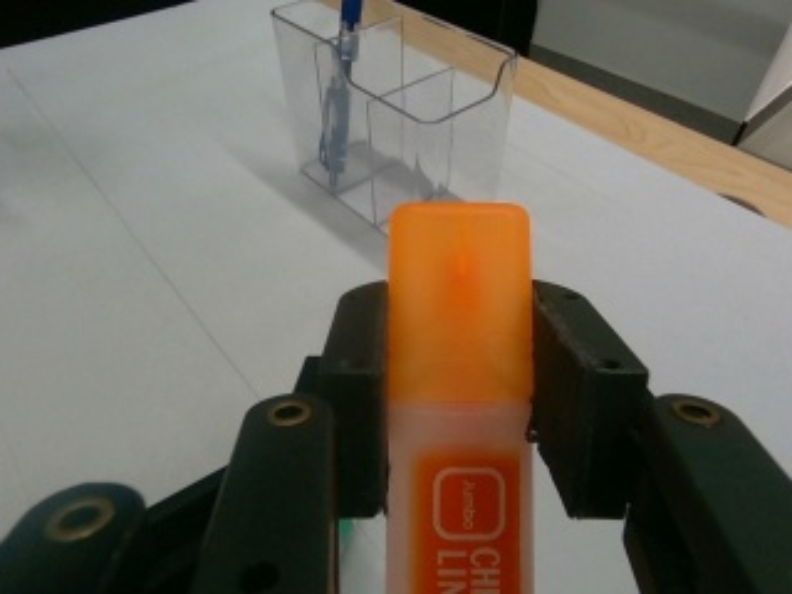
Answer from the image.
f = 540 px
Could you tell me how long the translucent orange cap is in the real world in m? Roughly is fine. roughly 0.03 meters
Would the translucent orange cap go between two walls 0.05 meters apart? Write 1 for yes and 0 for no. 1
